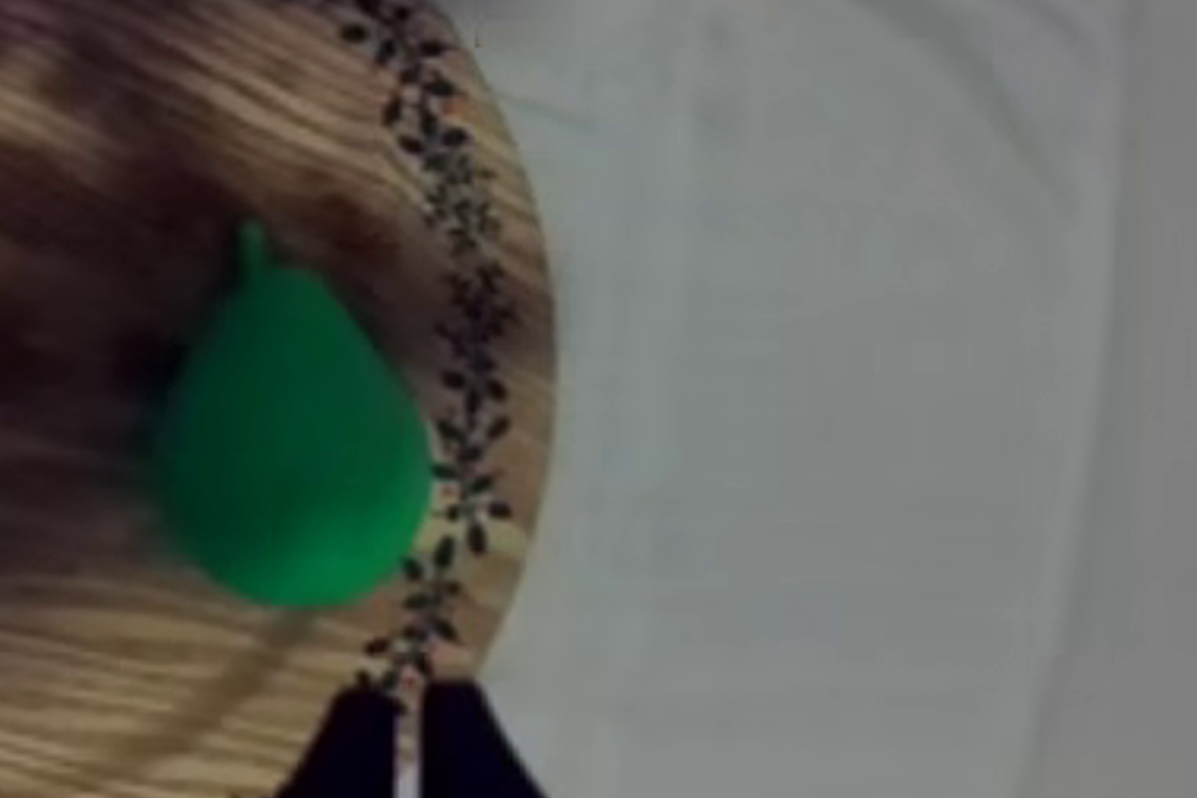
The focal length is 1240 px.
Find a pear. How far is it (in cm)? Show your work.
Location: (286, 451)
Endpoints: (237, 589), (356, 320)
Span in the image = sqrt((356 - 237)^2 + (589 - 320)^2) = 294 px
Actual span ≈ 6.6 cm
Distance = focal length * actual span / span in the image = 1240 * 6.6 / 294 = 27.8 cm
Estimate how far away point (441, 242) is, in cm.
31.3
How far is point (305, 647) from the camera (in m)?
0.317
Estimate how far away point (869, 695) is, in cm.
40.0
